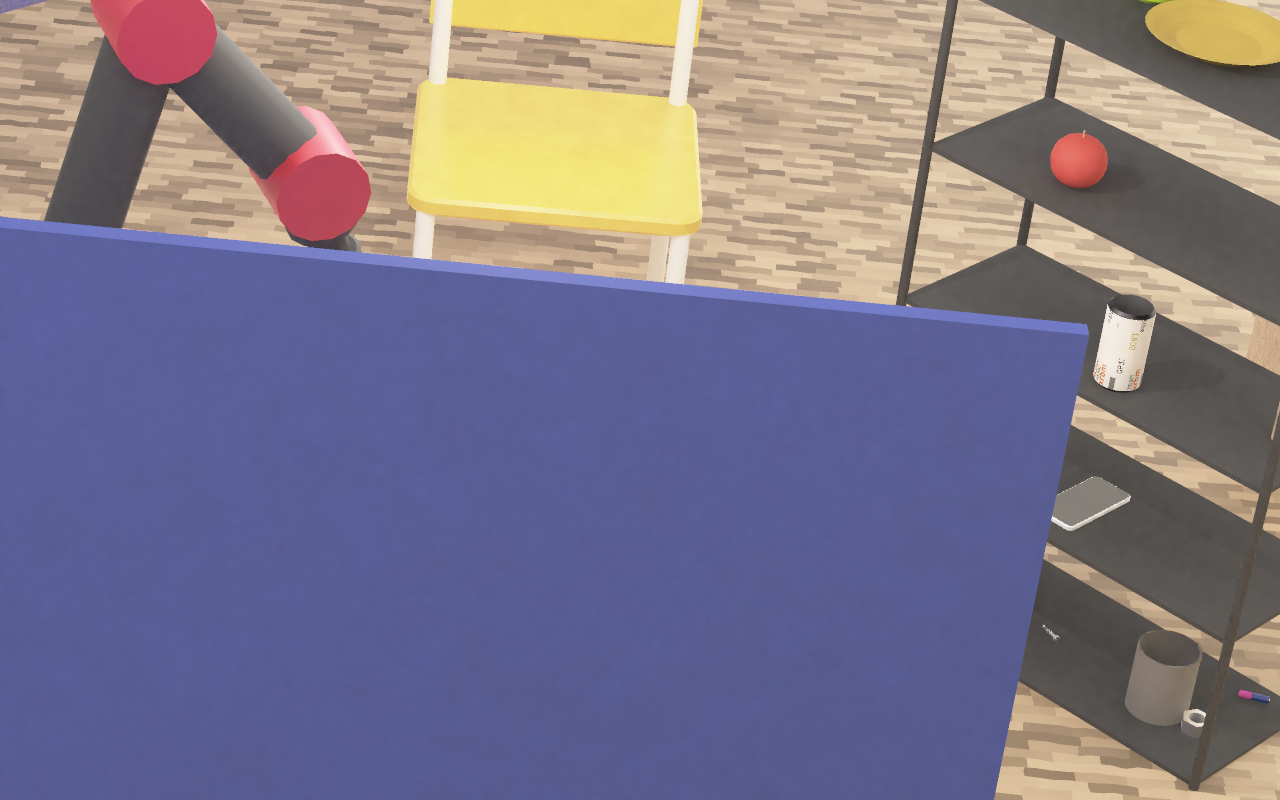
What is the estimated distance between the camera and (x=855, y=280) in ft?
18.74

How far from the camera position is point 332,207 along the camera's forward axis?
342.6cm

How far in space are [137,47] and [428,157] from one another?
5.458 ft

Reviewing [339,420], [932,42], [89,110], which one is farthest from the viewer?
[932,42]

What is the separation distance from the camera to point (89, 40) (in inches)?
244.15

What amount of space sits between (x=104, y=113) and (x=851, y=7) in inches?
139.70

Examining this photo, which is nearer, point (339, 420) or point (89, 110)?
point (339, 420)

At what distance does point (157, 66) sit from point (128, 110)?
0.208 ft

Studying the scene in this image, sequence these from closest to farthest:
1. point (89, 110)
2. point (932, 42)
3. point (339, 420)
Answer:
point (339, 420) < point (89, 110) < point (932, 42)

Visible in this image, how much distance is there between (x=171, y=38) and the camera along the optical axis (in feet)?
10.79

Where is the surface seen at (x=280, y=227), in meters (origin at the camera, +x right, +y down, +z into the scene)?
(-0.620, -0.297, 5.655)

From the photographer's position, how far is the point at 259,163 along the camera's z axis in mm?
3406

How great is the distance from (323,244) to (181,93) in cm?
23.6

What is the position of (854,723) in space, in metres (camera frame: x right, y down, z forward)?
(0.210, 0.316, 3.208)

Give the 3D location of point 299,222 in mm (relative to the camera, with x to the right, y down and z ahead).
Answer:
(-355, -185, 3420)

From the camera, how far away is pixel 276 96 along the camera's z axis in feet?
11.12

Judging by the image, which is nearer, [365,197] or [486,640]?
[486,640]

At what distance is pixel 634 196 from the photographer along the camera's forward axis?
4.90m

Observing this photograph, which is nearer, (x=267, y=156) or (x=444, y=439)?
(x=444, y=439)

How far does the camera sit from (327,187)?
3.41 meters

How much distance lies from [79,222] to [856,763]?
3.184ft

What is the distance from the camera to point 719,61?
21.062 feet

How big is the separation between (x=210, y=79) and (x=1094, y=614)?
201.4 cm
